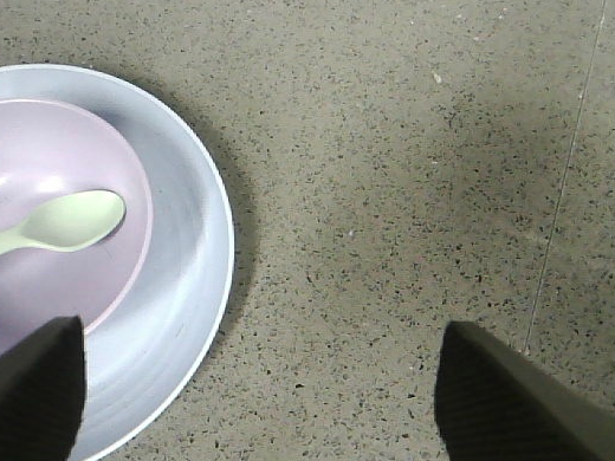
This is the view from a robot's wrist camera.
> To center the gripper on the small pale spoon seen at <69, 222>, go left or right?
Left
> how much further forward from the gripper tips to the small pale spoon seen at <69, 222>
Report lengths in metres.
About 0.194 metres
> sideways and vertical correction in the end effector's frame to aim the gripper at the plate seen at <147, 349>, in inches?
2.4 inches left and 4.2 inches down
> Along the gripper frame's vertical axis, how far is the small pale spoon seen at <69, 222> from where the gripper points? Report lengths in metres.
0.047 metres down
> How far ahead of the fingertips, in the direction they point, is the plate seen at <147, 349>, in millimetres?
About 164 millimetres
